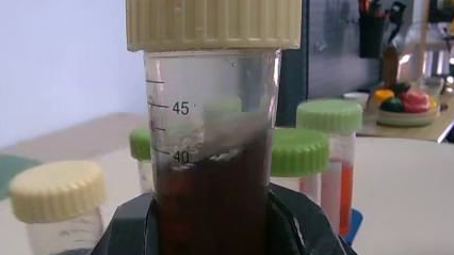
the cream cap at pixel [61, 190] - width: 3.4 cm
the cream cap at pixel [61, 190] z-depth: 15.1 cm
